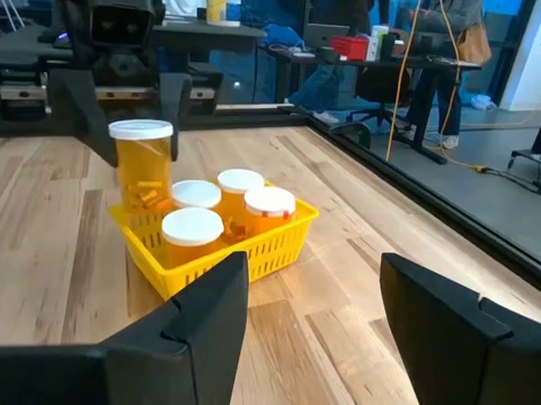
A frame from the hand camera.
Question: Depth to the spot at (x=432, y=170), please.
Answer: About 288.4 cm

Question: Determine whether the spot at (x=333, y=172) is positioned at a distance of less than 30 cm from the camera. True or false?
Answer: False

Question: Estimate the distance between the camera and the spot at (x=220, y=335).
Answer: About 7.7 cm

